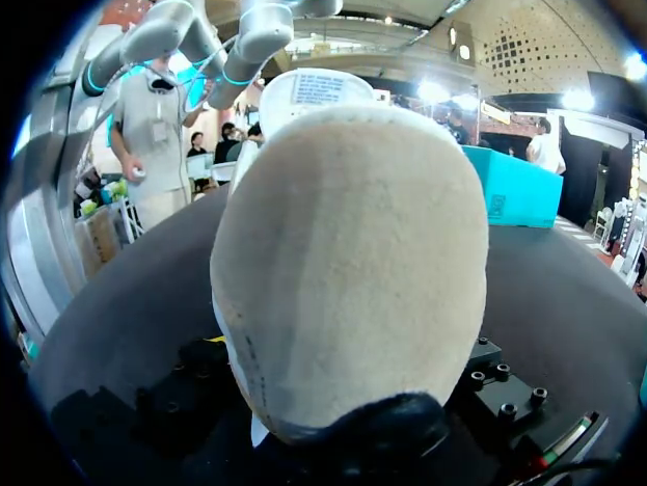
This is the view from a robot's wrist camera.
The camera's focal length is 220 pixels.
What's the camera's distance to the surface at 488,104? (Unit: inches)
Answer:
about 137.1 in
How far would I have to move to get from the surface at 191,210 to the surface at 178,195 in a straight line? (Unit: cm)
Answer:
about 49.5 cm
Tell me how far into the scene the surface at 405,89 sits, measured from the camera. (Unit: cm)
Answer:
about 463.8 cm
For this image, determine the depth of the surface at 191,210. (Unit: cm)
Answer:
about 44.9 cm
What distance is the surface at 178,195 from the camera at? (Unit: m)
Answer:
about 0.794 m
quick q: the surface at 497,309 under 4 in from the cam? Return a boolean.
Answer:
false
